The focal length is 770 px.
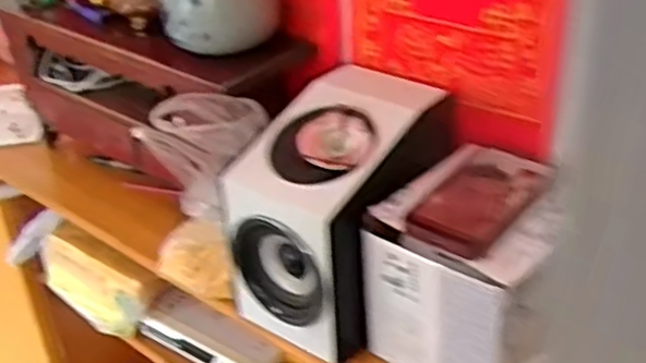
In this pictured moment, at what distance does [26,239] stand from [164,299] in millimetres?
289

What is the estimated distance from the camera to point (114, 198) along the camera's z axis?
1200mm

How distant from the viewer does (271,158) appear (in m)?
0.747

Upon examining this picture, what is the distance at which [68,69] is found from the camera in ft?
3.865

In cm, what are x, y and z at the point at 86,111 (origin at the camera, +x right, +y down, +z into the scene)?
(-35.0, -10.4, 116.0)

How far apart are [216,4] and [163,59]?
0.495ft

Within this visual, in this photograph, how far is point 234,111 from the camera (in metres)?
0.779

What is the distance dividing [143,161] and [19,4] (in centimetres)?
32.5

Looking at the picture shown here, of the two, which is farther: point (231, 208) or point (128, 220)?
point (128, 220)

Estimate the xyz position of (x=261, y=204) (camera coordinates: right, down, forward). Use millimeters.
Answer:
(-60, 22, 754)

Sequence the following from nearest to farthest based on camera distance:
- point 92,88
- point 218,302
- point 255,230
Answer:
1. point 255,230
2. point 218,302
3. point 92,88

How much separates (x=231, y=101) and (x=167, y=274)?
0.782 ft

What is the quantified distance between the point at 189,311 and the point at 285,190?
1.681 ft

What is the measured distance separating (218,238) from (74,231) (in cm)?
42.8

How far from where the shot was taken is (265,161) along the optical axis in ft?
2.434

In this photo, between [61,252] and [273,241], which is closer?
[273,241]

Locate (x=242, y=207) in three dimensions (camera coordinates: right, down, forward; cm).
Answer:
(-7.8, 2.6, 75.2)

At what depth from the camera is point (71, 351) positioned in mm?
1437

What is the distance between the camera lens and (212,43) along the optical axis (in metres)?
0.839

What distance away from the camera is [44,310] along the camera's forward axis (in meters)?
1.375

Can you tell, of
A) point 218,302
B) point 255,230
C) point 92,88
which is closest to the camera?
point 255,230

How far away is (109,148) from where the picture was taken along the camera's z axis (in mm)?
1172

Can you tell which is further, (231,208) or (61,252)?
(61,252)
